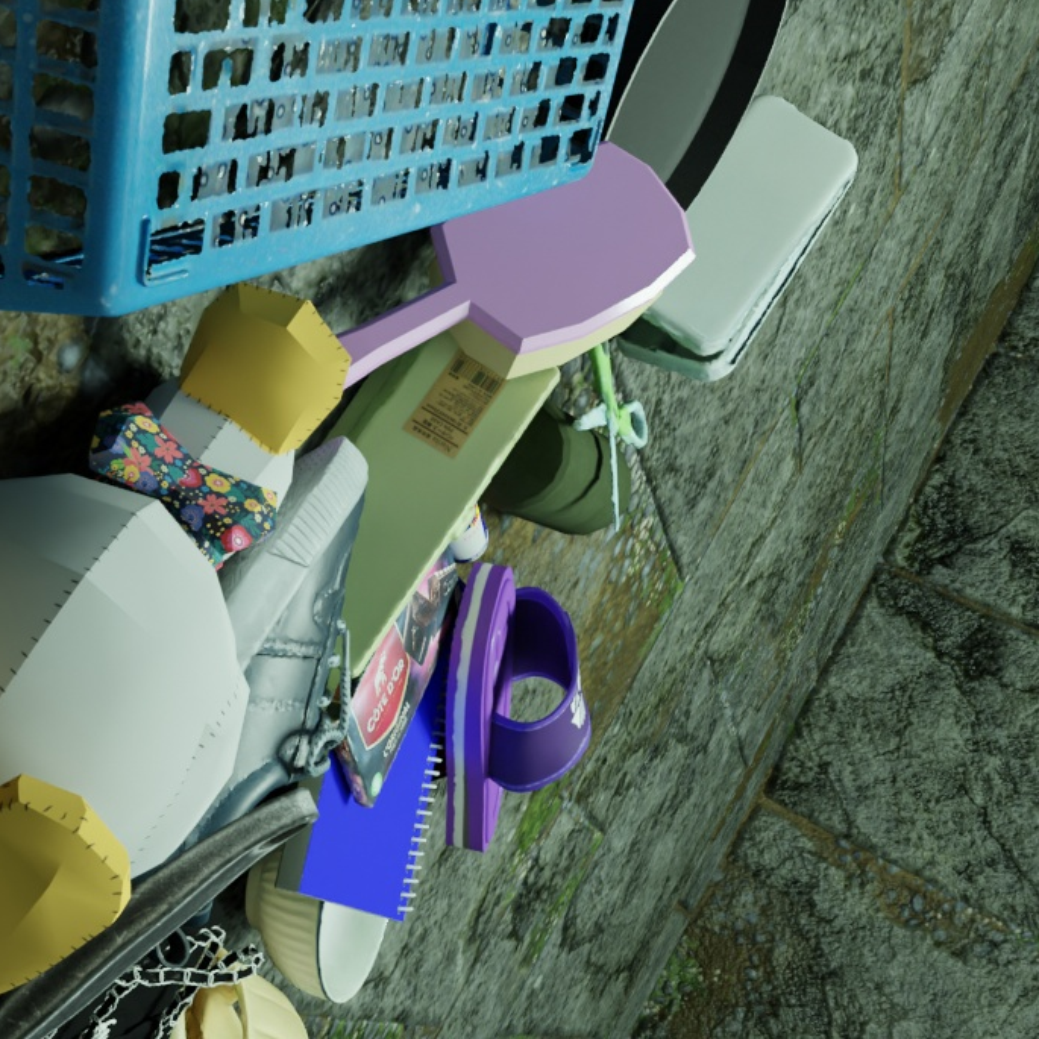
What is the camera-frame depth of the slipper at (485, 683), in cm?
89.5
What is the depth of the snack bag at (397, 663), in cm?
75.4
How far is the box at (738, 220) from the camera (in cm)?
96.6
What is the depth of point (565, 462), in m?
0.87
